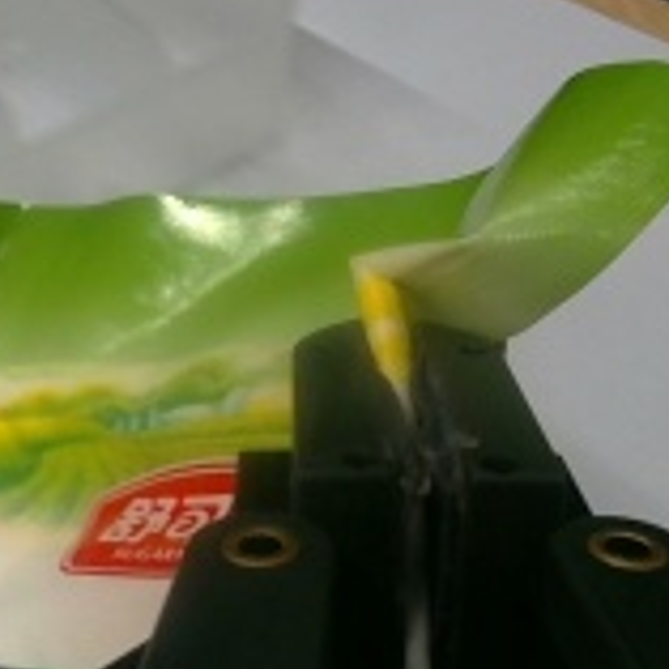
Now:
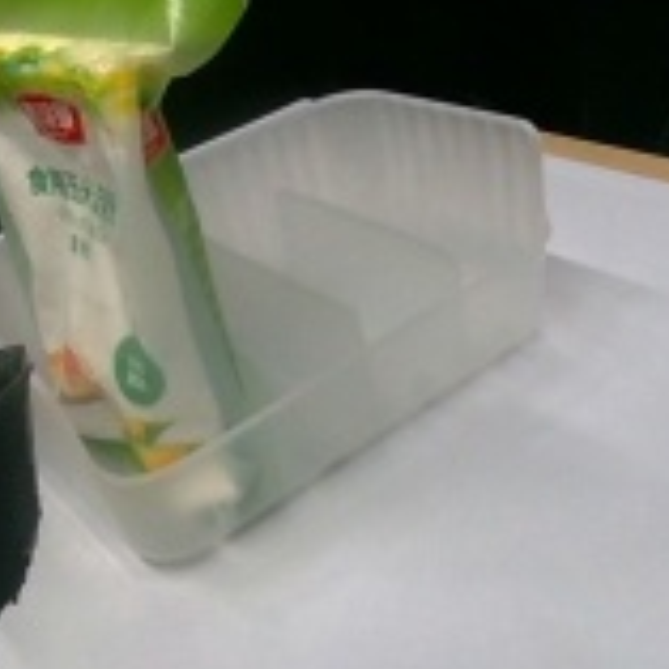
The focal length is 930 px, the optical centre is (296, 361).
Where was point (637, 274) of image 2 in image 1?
[411, 74]
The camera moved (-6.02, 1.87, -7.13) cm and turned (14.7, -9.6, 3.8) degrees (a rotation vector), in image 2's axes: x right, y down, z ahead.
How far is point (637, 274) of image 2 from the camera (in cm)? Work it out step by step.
In image 1: (411, 74)
Lens distortion: small
Corrected for the turn = (411, 74) rotated by (-14.7, 9.6, -3.8) degrees = (554, 304)
Disparity in x = 554 - 637 = -83 px
Pixels from centre = 554 - 296 = 258 px
Depth = (focal length * move right - pixels from centre * move ahead) / disparity = (930 * (-6.02) - 258 * (-7.13)) / (-83) = (-5598.6 - (-1839.54)) / (-83) = -3759.06 / (-83) = 45.3 cm
